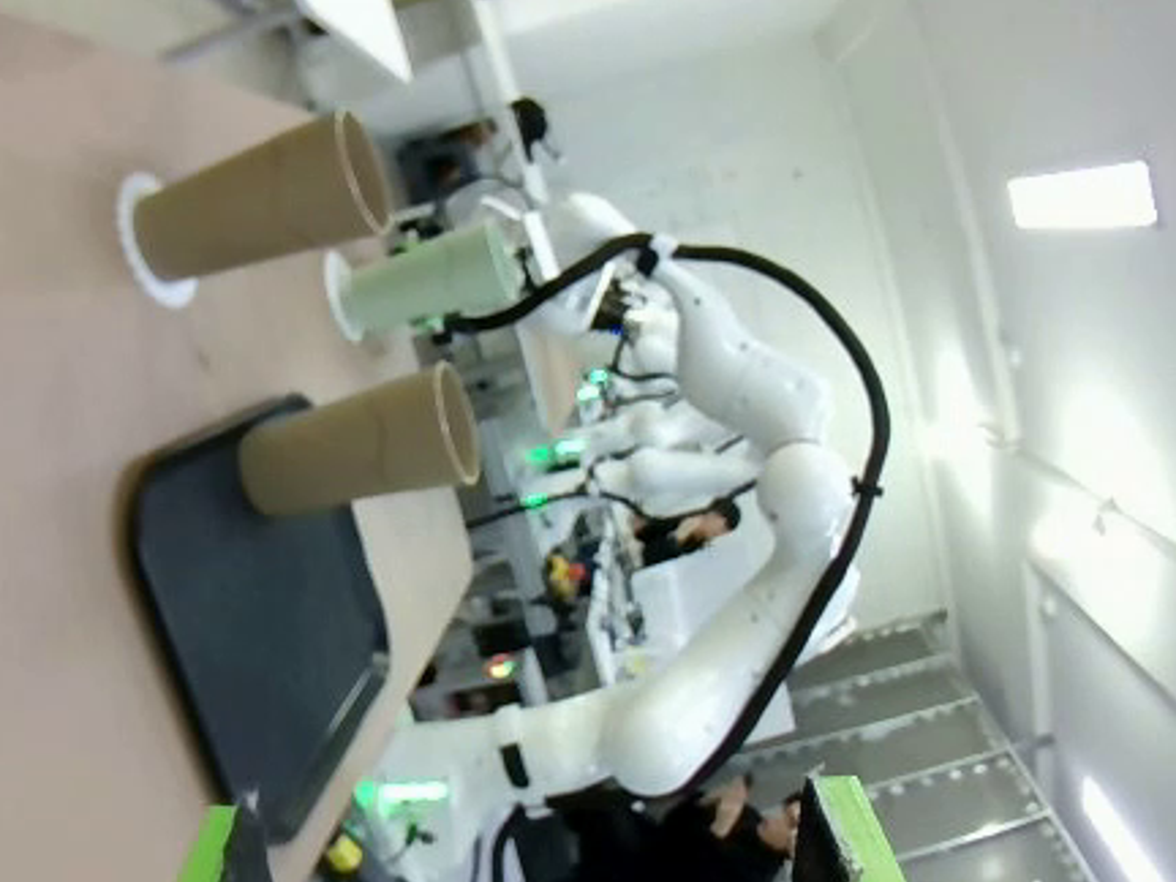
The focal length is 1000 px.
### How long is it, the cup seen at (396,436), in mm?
172 millimeters

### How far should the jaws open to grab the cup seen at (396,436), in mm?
67 millimeters

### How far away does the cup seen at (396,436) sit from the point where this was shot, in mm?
663 millimeters

